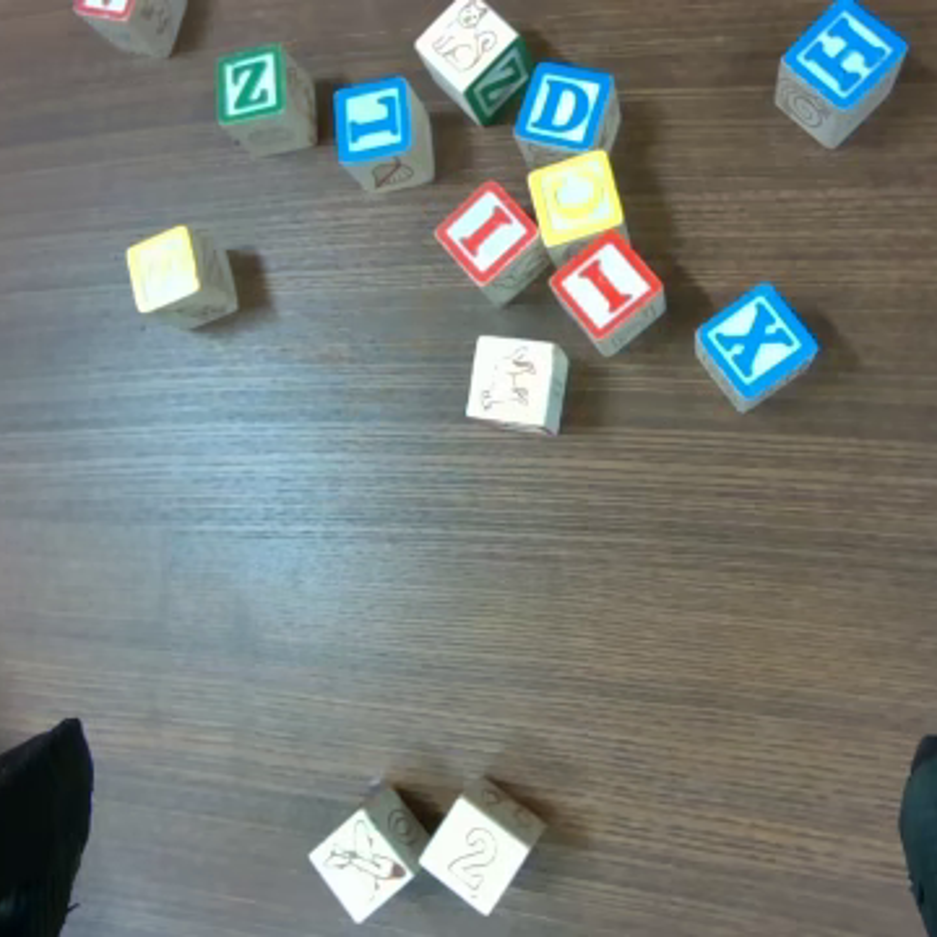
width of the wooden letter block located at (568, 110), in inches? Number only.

1.5

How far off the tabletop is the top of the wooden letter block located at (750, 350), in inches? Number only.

1.2

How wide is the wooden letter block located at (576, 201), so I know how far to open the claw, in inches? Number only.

1.1

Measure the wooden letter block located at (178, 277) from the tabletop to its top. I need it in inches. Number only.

1.2

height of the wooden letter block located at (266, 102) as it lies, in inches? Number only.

1.2

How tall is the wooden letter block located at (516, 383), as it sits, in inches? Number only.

1.2

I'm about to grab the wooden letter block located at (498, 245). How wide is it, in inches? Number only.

1.5

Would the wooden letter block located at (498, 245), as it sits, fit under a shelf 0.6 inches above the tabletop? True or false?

false

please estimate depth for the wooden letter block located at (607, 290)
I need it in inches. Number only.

11.7

